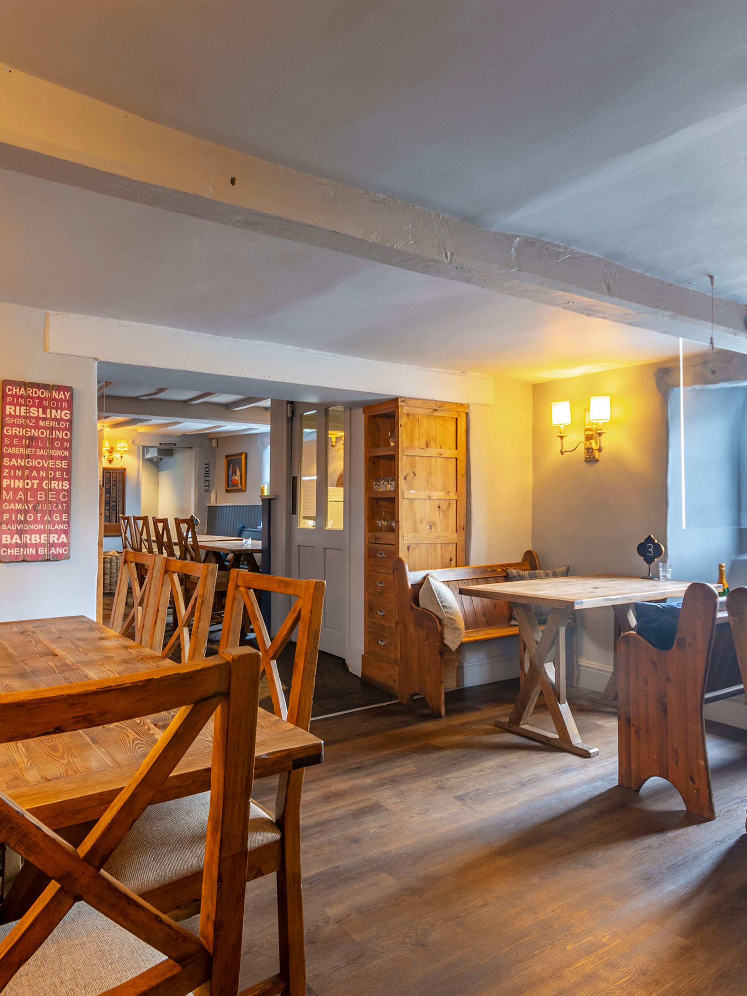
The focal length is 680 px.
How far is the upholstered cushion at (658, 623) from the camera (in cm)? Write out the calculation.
Edges: (631, 612), (680, 612)
Real size ≈ 21.1 cm
Apparent size = 680 − 631 = 49 px
Depth = focal length × real size / apparent size = 680 × 21.1 / 49 = 292.8 cm
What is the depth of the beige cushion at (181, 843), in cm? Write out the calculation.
Edges: (103, 869), (261, 808)
Real size ≈ 35.7 cm
Apparent size = √((261 − 103)² + (869 − 808)²) = 169 px
Depth = focal length × real size / apparent size = 680 × 35.7 / 169 = 143.6 cm
